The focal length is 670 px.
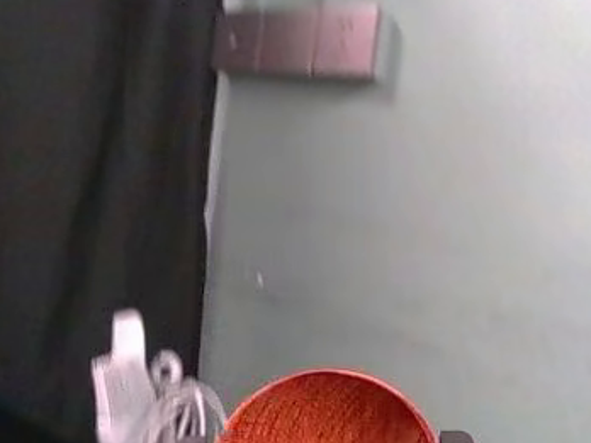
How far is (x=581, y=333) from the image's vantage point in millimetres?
747

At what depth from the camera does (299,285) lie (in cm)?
93.9

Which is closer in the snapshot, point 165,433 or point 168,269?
point 165,433

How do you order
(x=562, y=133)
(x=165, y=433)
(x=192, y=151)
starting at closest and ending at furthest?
(x=165, y=433) → (x=562, y=133) → (x=192, y=151)

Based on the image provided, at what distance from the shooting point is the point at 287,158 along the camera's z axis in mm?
944

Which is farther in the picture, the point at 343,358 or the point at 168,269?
the point at 168,269

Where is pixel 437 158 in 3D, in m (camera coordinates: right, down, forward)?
(0.174, -0.078, 0.828)

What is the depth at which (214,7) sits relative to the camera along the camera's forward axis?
0.952 metres

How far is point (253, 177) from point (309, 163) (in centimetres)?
9.6

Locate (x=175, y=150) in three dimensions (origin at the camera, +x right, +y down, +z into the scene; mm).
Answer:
(-172, -103, 958)

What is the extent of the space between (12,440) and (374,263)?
48.9 centimetres

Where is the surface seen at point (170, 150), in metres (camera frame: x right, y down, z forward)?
(-0.179, -0.103, 0.956)

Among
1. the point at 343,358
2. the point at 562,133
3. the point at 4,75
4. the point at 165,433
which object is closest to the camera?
the point at 165,433

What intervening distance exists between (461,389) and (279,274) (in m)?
0.293

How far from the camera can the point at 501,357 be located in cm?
79.4

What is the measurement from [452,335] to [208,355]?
39.1cm

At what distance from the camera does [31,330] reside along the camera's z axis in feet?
2.960

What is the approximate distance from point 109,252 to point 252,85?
315 millimetres

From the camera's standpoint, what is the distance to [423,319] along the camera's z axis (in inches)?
33.21

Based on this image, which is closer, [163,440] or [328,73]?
[163,440]

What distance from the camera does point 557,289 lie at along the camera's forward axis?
2.489 feet

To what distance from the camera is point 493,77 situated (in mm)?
788

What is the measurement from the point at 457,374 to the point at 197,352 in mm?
395
